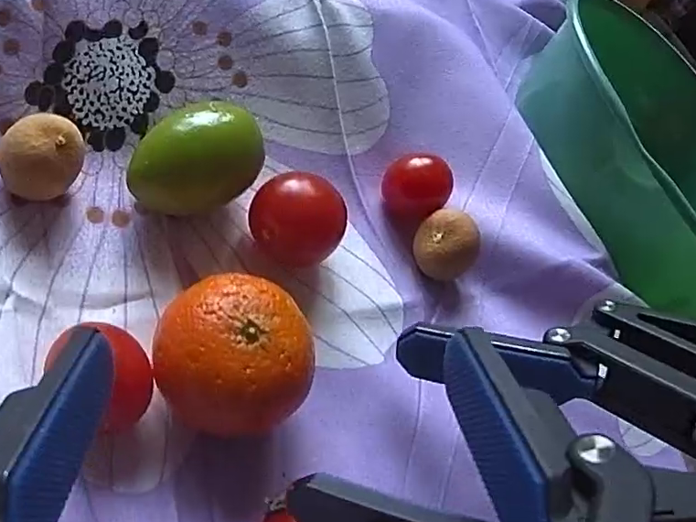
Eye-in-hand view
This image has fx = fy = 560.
[request] check: width of the cherry tomato at <298, 214> < 2 centimetres? Yes or no?
[reply] No
[request] Which one is less deep in the scene, the cherry tomato at <298, 214> or the orange at <232, 342>?
[reply] The orange
[request] real length of the green fruit at <202, 152>? In cm, please.
[reply] 4.5 centimetres
[request] Which object, the tan small fruit at <446, 243> or the green fruit at <202, 152>, has more distance to the camera?
[reply] The tan small fruit
[request] Does the orange at <232, 342> measure less than 2 centimetres from side to side? Yes or no?
[reply] No
